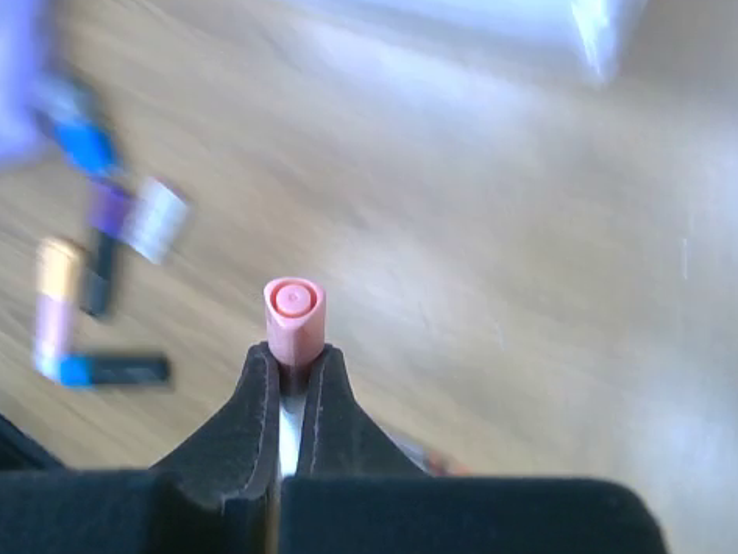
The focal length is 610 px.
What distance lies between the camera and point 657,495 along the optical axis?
34.1 centimetres

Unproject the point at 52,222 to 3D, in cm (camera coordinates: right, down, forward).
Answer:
(-25.0, -4.3, 46.5)

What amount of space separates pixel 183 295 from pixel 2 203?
191 mm

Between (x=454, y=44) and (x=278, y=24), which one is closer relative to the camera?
(x=454, y=44)

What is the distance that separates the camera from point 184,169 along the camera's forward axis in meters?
0.409

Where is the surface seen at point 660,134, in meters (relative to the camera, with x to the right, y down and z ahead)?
(0.140, -0.069, 0.304)

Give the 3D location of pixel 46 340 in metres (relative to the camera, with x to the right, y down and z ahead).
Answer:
(-0.263, 0.052, 0.480)

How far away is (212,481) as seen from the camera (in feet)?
0.233

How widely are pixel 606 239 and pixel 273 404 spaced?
10.31 inches

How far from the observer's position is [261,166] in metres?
0.387

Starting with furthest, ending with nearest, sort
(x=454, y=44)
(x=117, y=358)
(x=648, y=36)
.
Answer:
(x=117, y=358) > (x=454, y=44) > (x=648, y=36)

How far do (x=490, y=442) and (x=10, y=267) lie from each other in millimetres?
410

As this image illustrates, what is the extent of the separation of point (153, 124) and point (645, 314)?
0.327 m

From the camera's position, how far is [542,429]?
357 millimetres

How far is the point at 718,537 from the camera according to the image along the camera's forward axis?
13.15 inches

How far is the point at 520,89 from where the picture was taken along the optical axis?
1.058ft

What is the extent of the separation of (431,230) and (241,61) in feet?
0.522

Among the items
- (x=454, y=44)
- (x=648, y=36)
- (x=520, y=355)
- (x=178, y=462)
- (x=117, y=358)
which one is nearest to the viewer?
(x=178, y=462)

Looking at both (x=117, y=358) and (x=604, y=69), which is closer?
(x=604, y=69)

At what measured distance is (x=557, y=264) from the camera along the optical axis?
0.334 m

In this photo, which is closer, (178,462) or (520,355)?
(178,462)

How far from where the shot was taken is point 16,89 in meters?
0.407

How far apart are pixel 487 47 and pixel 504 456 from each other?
231 millimetres
